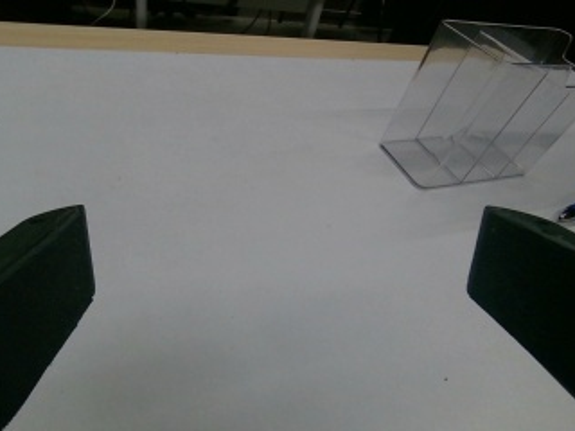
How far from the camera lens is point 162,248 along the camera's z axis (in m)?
0.212

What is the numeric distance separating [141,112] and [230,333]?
0.634ft

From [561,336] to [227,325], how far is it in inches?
5.60

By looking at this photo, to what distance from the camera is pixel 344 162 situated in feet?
1.031

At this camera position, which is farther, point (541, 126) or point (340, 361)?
point (541, 126)

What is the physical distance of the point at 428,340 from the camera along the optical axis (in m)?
0.218

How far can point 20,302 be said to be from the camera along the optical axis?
2.32 inches

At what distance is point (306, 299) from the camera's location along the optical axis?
0.215 metres

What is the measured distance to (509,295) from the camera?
92 millimetres

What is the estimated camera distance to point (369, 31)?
2084mm

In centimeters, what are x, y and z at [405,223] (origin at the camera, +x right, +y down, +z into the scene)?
(8.1, 0.6, 28.1)

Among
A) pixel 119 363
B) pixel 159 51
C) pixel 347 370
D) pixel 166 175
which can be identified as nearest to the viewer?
pixel 119 363

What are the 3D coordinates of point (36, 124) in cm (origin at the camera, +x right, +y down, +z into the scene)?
(-17.3, -6.3, 25.5)

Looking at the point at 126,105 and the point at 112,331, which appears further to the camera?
the point at 126,105

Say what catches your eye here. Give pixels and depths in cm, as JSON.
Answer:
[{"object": "organizer", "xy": [486, 108], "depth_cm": 27.4}]

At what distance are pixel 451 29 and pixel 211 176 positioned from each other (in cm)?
19.1

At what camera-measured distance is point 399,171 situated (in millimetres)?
325

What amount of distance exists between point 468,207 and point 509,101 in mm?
81
